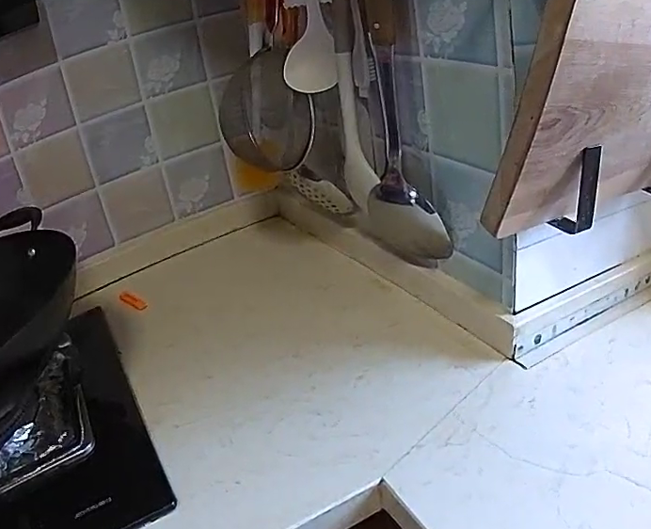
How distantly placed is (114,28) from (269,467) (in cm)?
69.6

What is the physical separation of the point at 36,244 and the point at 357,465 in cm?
50.5

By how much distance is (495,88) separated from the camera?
1.638 feet

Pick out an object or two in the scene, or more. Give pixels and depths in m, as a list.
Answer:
- small orange scrap (134,301): 0.875 m
- wooden cutting board (621,94): 0.432 m

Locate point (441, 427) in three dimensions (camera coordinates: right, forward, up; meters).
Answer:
(0.111, 0.529, -0.152)

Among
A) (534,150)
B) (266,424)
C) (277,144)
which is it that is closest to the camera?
(534,150)

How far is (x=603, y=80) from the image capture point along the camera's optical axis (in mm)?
408

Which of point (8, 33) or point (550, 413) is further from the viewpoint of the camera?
point (8, 33)

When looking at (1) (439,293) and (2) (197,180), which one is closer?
(1) (439,293)

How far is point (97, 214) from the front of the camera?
0.90 meters

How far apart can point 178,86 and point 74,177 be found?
0.709 ft

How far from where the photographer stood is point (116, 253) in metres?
0.94

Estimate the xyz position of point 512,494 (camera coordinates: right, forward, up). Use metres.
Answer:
(0.159, 0.445, -0.188)

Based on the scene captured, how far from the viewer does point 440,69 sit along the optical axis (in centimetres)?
55.2

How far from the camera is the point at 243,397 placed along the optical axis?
619 mm

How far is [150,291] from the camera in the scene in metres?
0.89

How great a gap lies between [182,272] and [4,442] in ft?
1.40

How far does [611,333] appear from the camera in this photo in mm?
612
